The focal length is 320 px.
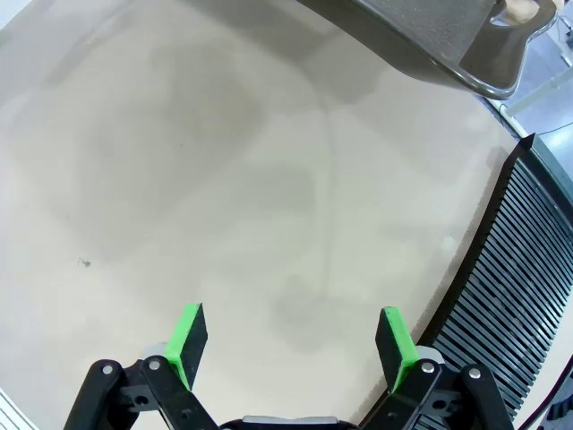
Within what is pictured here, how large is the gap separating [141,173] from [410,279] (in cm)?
26.0

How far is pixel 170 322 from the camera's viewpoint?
244 millimetres

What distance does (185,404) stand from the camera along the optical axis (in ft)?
0.250

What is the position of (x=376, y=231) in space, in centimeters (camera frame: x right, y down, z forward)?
(8.1, 0.5, 28.1)

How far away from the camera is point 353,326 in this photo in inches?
10.44

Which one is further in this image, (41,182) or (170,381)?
(41,182)

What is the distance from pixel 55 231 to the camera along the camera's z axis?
23.7cm

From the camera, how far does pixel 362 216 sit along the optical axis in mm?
282

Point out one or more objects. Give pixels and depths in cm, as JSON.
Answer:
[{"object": "rack", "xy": [529, 296], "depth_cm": 27.3}]

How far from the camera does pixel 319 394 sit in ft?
0.826

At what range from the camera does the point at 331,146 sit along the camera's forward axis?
0.944ft

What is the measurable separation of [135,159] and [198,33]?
0.152 meters

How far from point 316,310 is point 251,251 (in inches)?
2.92

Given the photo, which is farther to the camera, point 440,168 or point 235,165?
point 440,168

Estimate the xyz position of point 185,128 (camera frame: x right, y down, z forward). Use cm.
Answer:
(-9.0, -8.7, 26.9)

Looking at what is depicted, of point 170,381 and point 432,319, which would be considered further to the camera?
point 432,319

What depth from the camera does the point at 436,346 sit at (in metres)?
0.249

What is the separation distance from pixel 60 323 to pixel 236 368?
165 mm
